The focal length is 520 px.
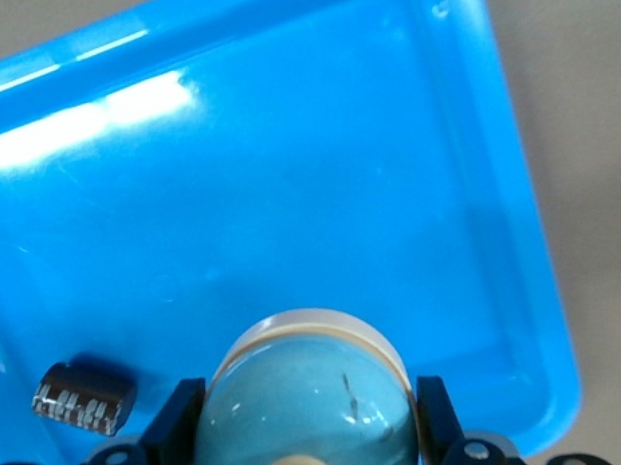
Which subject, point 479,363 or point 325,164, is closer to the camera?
point 325,164

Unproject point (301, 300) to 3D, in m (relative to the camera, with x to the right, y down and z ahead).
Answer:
(-0.005, 0.037, 0.283)

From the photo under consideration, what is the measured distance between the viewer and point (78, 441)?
1.097 feet

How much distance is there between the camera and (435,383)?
14.6 cm

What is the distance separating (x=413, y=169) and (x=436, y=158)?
0.012m

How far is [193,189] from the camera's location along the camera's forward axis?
271mm

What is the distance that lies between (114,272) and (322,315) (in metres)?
0.180

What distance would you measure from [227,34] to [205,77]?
2.8 cm

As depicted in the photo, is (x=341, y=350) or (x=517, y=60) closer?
(x=341, y=350)

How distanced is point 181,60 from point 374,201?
0.377 feet

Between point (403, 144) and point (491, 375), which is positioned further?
point (491, 375)

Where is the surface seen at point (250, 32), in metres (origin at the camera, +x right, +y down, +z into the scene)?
(-0.027, -0.090, 0.231)

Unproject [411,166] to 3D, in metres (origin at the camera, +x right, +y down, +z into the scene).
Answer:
(0.049, -0.032, 0.251)

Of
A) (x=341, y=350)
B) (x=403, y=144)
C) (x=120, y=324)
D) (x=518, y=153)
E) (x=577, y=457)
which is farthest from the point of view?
(x=120, y=324)

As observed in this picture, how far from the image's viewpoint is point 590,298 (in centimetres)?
26.2

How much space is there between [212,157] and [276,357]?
0.509ft

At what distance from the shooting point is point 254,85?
0.816 ft

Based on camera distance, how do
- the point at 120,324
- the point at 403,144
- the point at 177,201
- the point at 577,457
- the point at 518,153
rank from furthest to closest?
1. the point at 120,324
2. the point at 177,201
3. the point at 403,144
4. the point at 518,153
5. the point at 577,457

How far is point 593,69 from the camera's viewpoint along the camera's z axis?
228 millimetres

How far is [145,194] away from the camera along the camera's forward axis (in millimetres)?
275

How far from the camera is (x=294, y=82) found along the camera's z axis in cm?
24.6

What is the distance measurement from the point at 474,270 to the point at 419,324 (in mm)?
42

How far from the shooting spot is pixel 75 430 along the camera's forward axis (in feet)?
1.085
